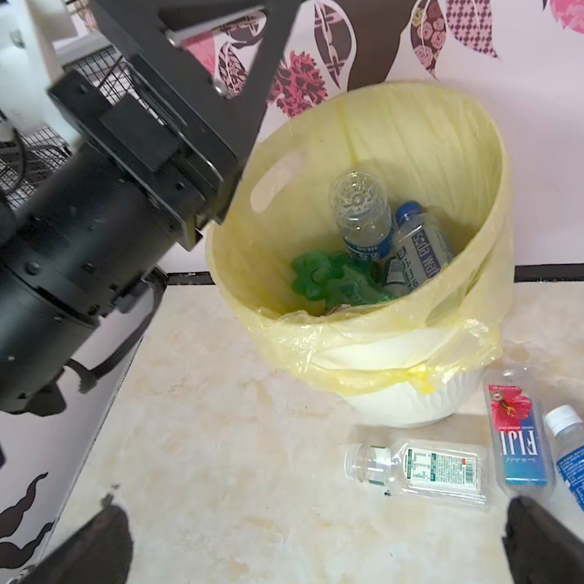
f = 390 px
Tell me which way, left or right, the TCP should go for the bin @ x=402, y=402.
Right, judging by the image.
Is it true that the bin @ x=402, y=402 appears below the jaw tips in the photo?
No.
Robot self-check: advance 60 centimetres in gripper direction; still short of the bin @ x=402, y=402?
no
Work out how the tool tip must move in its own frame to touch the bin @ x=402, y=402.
It's 9.5 centimetres right, 18.8 centimetres down and 25.8 centimetres forward.
